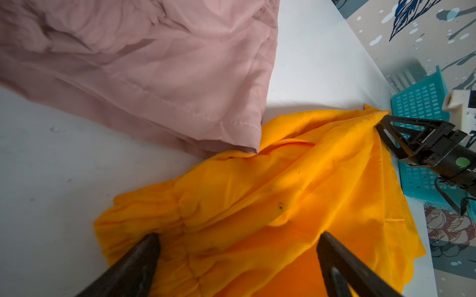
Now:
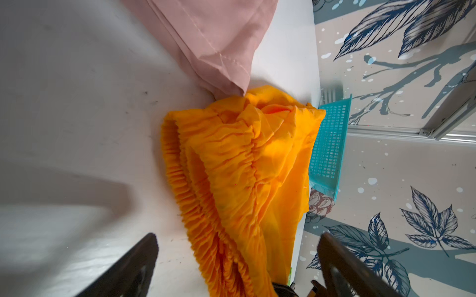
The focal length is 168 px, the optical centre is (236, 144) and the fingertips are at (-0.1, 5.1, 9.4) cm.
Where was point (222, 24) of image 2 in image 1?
[218, 92]
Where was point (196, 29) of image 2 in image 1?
[189, 113]
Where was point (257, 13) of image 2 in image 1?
[256, 60]
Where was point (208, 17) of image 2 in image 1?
[201, 95]
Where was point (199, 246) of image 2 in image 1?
out of view
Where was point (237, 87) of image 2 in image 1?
[246, 148]
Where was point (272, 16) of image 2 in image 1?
[274, 53]
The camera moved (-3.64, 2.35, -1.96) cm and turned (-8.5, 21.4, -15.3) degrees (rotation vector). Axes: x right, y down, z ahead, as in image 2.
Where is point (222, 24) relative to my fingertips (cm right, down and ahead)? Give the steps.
Match in image 1: (218, 92)
Lens distortion: small
With the camera's turn undone = (218, 92) rotated by (8.5, -21.4, 15.3) degrees = (167, 43)
Shift in x = 167 - 222 = -55 px
Pixels from centre = 167 - 236 = -69 px
Depth = (focal length * move right - pixels from centre * move ahead) / shift = (168 * (-3.64) - (-69) * (-1.96)) / (-55) = (-611.52 - 135.24) / (-55) = -746.76 / (-55) = 13.6 cm
Right of the camera ~ -1.2 cm
Down from the camera ~ -9.1 cm
From the fingertips = (right, down, depth) - fingertips = (-1.2, -9.1, 13.6) - (-0.1, 5.1, 9.4) = (-1.1, -14.2, 4.2) cm
Is that point where the fingertips would close? no
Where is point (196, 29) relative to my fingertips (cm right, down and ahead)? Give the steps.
Match in image 1: (189, 113)
Lens distortion: small
With the camera's turn undone = (189, 113) rotated by (8.5, -21.4, 15.3) degrees = (123, 53)
Shift in x = 123 - 196 = -73 px
Pixels from centre = 123 - 236 = -113 px
Depth = (focal length * move right - pixels from centre * move ahead) / shift = (168 * (-3.64) - (-113) * (-1.96)) / (-73) = (-611.52 - 221.48) / (-73) = -833 / (-73) = 11.4 cm
Right of the camera ~ -2.8 cm
Down from the camera ~ -7.4 cm
From the fingertips = (right, down, depth) - fingertips = (-2.8, -7.4, 11.4) - (-0.1, 5.1, 9.4) = (-2.7, -12.5, 2.0) cm
Is that point where the fingertips would close? no
